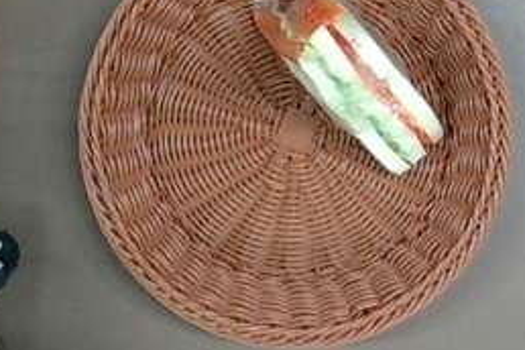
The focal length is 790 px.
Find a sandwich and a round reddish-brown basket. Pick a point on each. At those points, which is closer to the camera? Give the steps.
Sandwich: at (334, 55), depth ≈ 45.8 cm
Round reddish-brown basket: at (239, 204), depth ≈ 57.0 cm
Compare the depths: 45.8 < 57.0
Answer: sandwich
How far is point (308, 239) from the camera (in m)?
0.574
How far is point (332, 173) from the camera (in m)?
0.569
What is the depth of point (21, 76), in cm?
57.3
